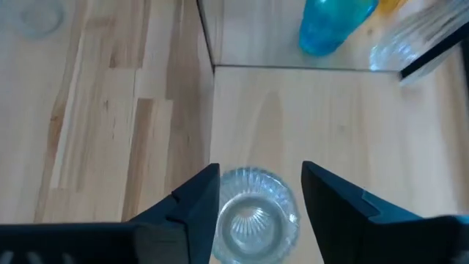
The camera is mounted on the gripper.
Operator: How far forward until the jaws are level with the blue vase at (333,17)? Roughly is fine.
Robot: About 16 centimeters.
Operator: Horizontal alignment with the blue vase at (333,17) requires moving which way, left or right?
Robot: Easy: right.
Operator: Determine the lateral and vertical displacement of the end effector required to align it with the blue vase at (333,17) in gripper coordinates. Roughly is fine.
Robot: Move the gripper 8 centimeters right and 8 centimeters up.
